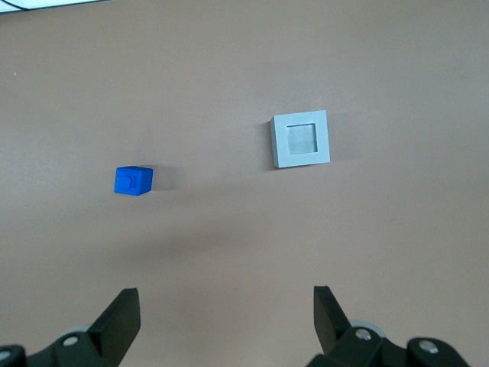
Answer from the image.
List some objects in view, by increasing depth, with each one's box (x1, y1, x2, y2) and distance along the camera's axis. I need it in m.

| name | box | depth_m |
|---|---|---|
| light blue square block | [270, 110, 330, 167] | 0.511 |
| blue cube | [115, 166, 153, 196] | 0.520 |

